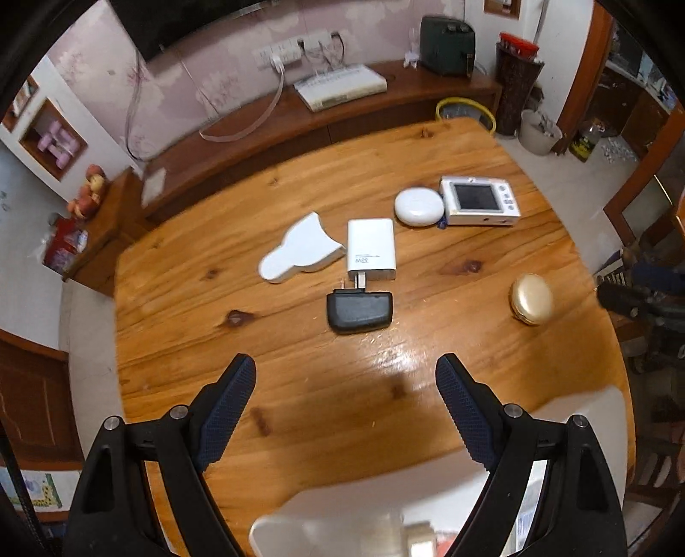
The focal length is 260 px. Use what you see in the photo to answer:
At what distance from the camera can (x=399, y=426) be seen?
0.20 metres

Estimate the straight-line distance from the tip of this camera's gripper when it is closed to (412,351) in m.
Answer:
0.12

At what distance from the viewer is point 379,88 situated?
78.1 centimetres

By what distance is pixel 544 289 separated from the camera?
21.0 centimetres

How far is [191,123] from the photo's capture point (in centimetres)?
89.0

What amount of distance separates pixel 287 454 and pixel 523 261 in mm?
312

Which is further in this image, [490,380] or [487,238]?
[487,238]

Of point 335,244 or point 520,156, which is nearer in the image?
point 335,244

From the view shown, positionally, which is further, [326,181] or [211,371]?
[326,181]

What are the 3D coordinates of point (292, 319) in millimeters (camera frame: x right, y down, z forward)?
(-50, 32, 253)

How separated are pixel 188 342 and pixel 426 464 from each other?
0.912ft

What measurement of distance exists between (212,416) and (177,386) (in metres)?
0.24

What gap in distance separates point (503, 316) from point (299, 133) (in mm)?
871

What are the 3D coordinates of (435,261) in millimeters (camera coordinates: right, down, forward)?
(92, -26, 253)

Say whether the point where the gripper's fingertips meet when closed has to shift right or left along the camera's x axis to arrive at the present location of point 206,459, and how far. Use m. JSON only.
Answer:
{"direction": "left", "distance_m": 0.041}

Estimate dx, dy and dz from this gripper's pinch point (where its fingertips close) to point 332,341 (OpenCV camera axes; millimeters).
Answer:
(-10, 16, 110)

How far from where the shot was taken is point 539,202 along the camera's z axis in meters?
0.26

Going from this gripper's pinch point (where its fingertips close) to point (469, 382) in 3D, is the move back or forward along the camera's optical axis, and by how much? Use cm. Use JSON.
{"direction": "back", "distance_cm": 4.5}

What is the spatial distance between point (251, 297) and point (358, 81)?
3.150 ft

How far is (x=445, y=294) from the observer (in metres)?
0.24

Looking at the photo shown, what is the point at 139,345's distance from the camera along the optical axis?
0.877 ft

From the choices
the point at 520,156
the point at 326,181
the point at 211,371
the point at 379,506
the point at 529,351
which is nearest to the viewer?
the point at 379,506

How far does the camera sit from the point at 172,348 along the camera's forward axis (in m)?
0.26

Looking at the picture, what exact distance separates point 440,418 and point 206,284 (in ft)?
0.94

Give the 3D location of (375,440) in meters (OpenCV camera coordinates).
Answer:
(0.028, 0.136, 0.203)

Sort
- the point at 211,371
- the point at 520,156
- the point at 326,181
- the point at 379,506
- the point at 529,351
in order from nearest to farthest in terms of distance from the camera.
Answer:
the point at 379,506
the point at 529,351
the point at 211,371
the point at 326,181
the point at 520,156

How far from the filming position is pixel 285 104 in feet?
2.80
